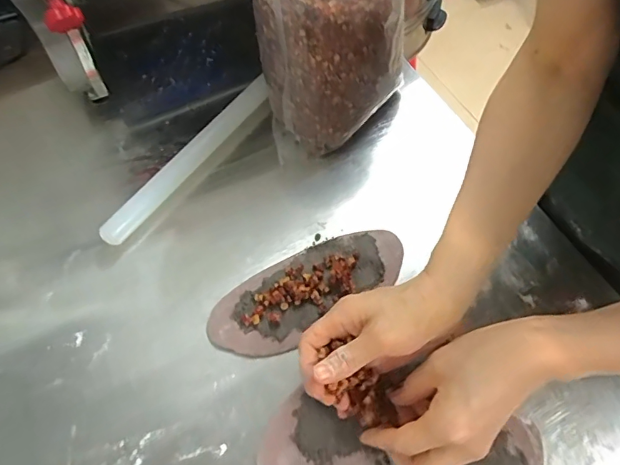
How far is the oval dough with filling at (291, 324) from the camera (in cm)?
46.2
